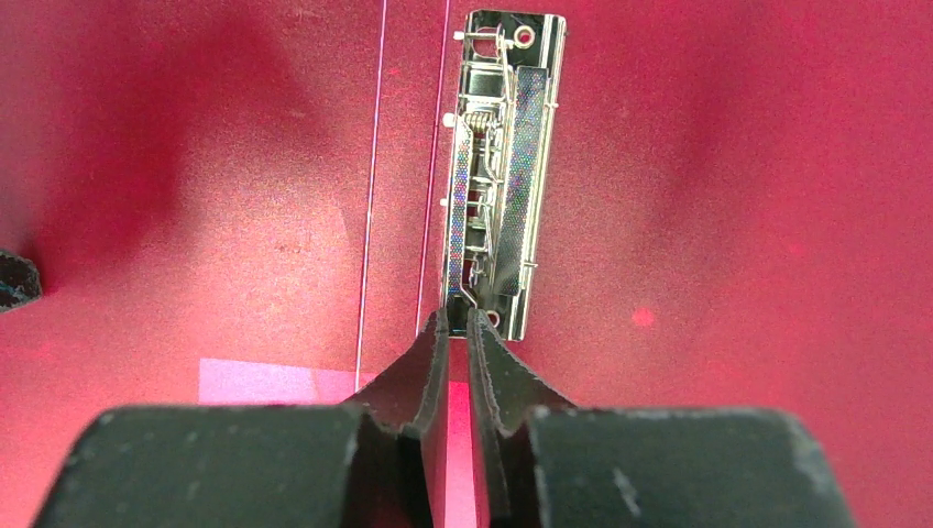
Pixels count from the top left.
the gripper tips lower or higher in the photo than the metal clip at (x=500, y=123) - lower
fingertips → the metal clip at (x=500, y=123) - 61 mm
